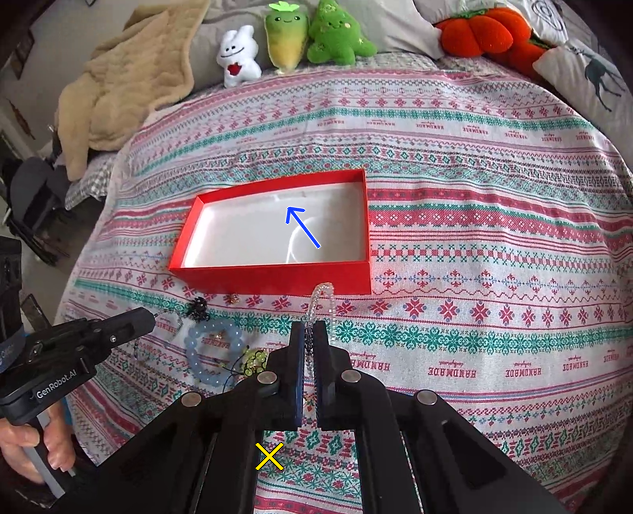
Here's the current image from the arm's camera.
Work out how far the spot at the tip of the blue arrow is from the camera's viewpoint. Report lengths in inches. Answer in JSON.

{"result_in": 8.8}

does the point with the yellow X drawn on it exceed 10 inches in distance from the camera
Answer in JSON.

{"result": false}

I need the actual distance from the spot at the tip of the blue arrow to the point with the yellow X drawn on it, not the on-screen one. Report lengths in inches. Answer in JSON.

{"result_in": 8.5}

